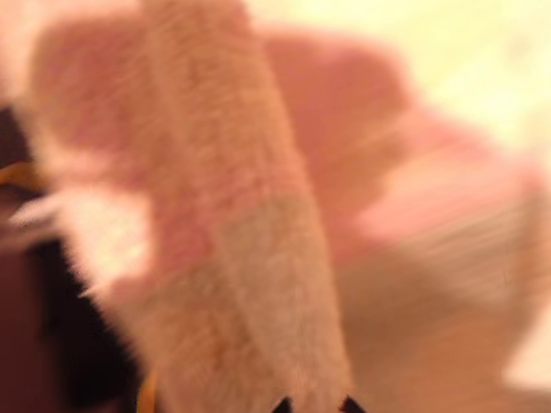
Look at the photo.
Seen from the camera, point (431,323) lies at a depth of 198 millimeters.
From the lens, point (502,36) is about 204 millimeters away.
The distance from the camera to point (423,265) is 200 millimeters.
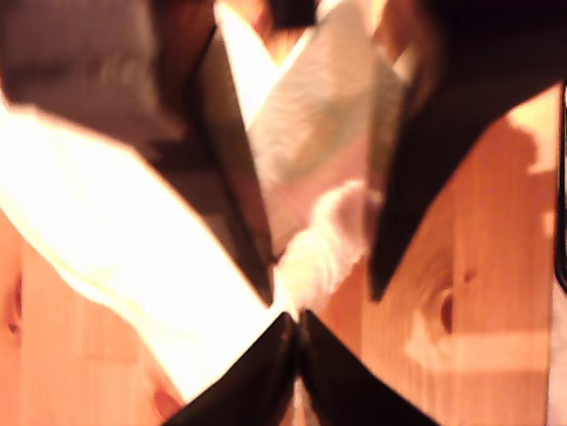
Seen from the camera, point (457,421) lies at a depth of 260 millimeters.
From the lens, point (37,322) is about 356 millimeters away.
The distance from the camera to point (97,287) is 339 millimeters.
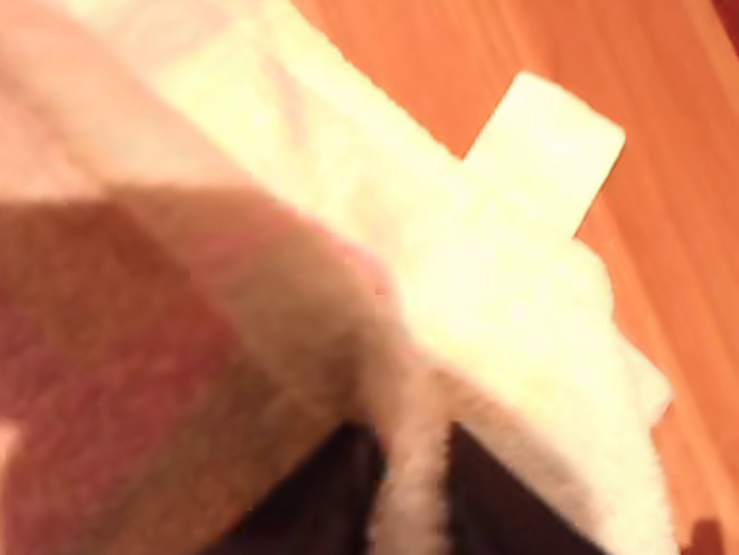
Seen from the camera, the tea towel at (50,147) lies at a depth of 157 millimeters.
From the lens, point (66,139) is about 158 millimeters away.
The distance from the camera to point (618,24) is 208 millimeters.
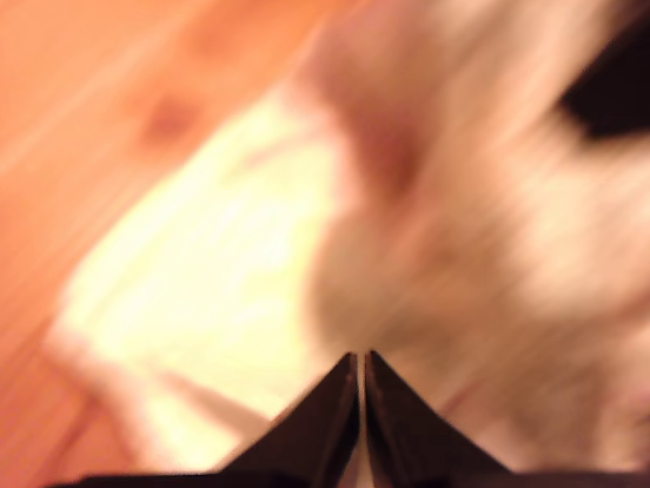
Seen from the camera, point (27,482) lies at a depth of 146 millimeters.
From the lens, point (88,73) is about 179 millimeters away.
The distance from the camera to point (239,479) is 58 millimeters.
